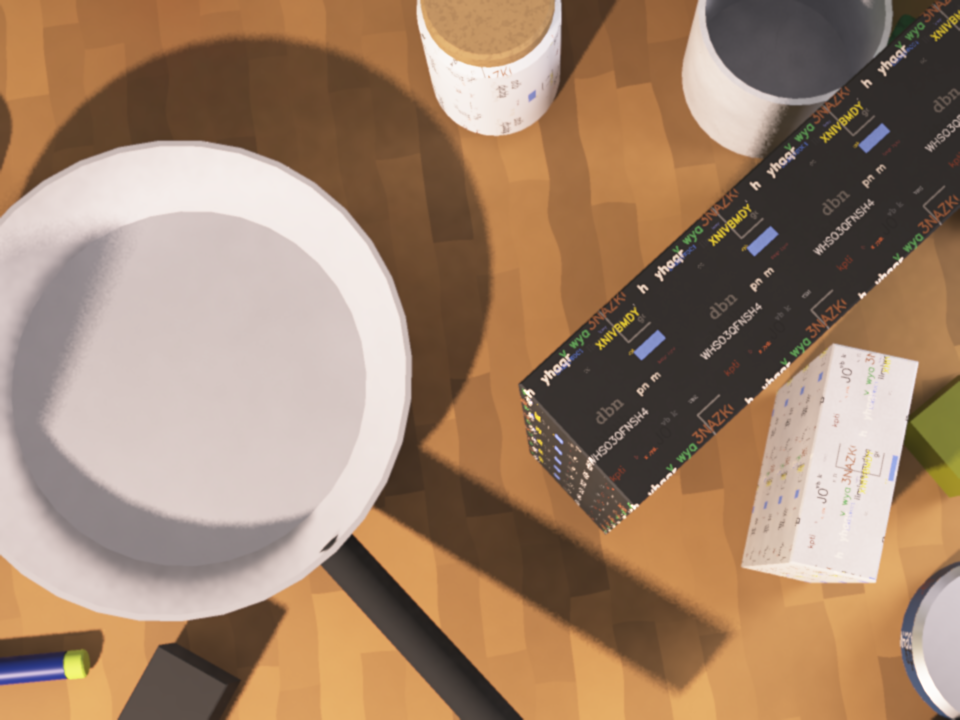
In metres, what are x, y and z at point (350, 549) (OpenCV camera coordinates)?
(-0.063, 0.092, 0.796)

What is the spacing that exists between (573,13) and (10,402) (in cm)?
36.0

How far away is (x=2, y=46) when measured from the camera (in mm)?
884

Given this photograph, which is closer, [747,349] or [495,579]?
[747,349]

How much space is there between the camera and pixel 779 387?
842 millimetres

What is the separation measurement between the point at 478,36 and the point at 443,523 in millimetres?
250

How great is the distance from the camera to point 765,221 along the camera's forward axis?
0.554 m

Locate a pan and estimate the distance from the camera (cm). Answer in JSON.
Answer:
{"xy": [204, 395], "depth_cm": 85.0}

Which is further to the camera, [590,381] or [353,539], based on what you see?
[353,539]

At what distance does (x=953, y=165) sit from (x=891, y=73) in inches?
1.49

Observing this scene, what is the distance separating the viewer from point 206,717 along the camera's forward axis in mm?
796

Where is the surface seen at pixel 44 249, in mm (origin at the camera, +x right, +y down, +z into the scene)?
(-226, -57, 849)

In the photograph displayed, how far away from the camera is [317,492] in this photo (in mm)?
840

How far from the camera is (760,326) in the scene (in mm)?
550

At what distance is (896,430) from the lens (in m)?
0.666

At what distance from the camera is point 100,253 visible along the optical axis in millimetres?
862

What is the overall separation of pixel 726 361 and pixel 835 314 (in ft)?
0.131
